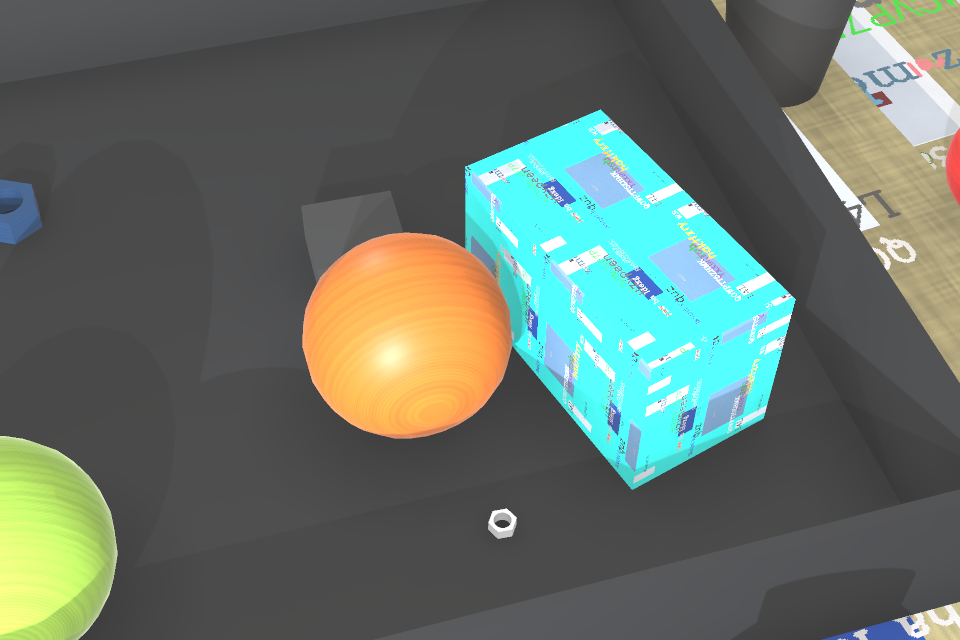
[INFO] which farther the nut @ (502, 516) or the point at (774, 574): nut @ (502, 516)
[INFO] measured depth of the box @ (626, 295) (m): 0.52
[INFO] measured depth of the point at (91, 435) (m): 0.57
[INFO] the box @ (626, 295) distance from the nut @ (502, 516) (m): 0.10
[INFO] proximity winner the point at (380, 224) vs the point at (896, 389): point at (896, 389)
[INFO] sensor-to-point at (804, 250) distance (m): 0.59
